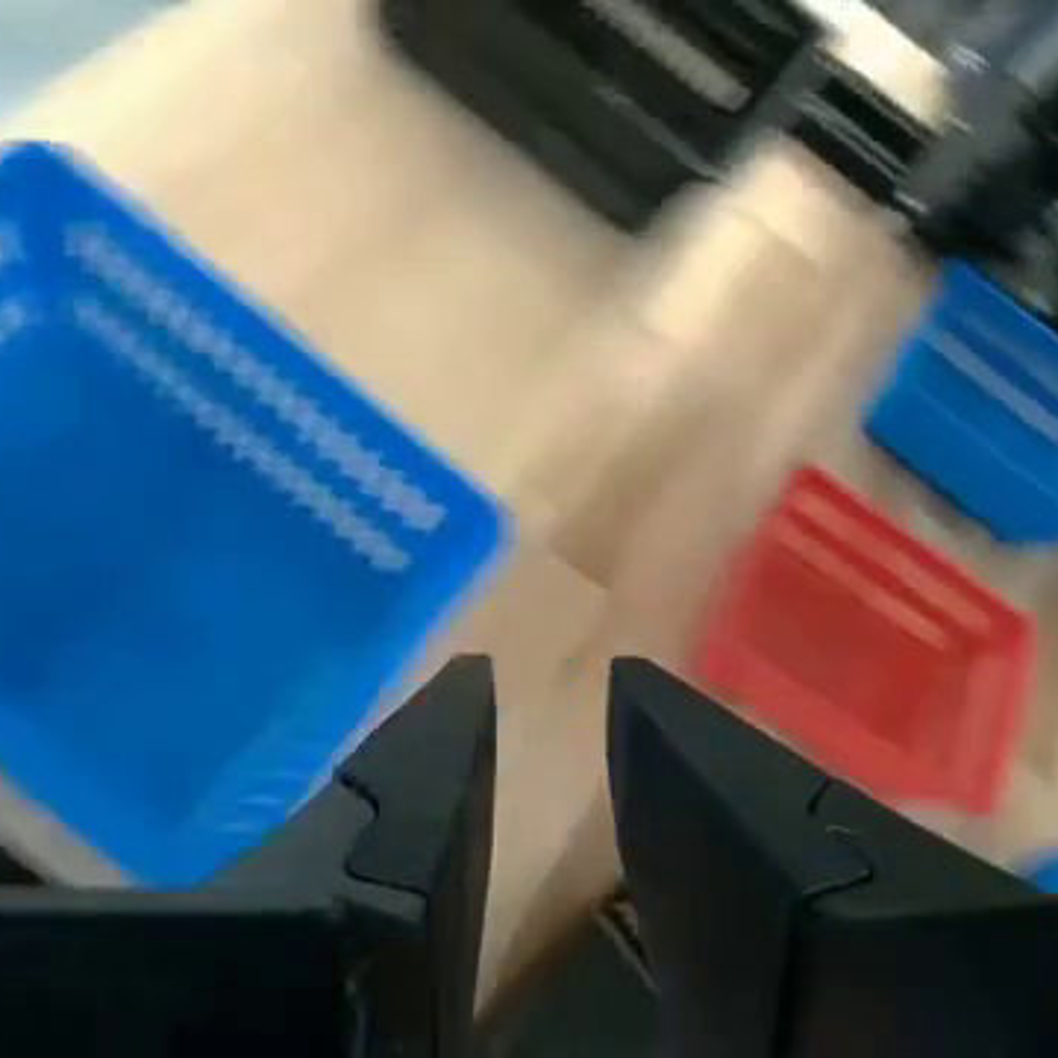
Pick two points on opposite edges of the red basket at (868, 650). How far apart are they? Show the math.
Real size ~ 15.3 cm
Edge pixels: (739, 562), (1012, 744)
Size in the image = sqrt((1012 - 739)**2 + (744 - 562)**2) = 328 px
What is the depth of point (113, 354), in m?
0.274
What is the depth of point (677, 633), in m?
0.477
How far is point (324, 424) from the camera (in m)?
0.246
